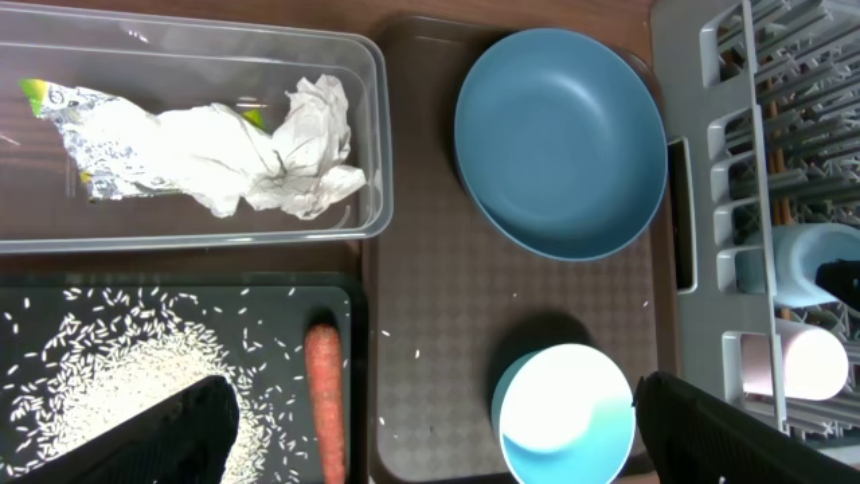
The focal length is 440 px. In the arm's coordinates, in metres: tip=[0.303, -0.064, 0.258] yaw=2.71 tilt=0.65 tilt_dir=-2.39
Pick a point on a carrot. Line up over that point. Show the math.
Carrot: at (320, 340)
Spot straight below the gripper: (339, 330)
Error right in the image ≈ -0.014 m
Error up in the image ≈ -0.008 m
Image right, in the arm's axes = (cos(yaw), sin(yaw)) = (cos(2.71), sin(2.71)) = (-0.908, 0.418)
Image up, in the arm's axes = (-sin(yaw), cos(yaw)) = (-0.418, -0.908)
Move = error right × image right + error up × image up = -0.014 × (-0.908, 0.418) + (-0.008) × (-0.418, -0.908) = (0.016, 0.001) m
Goal = tip + move = (0.303, -0.064) + (0.016, 0.001) = (0.319, -0.063) m
Length of the move = √(0.016² + 0.001²) = 0.016 m
Already lined up (within 0.02 m)? 0.016 < 0.02, so yes
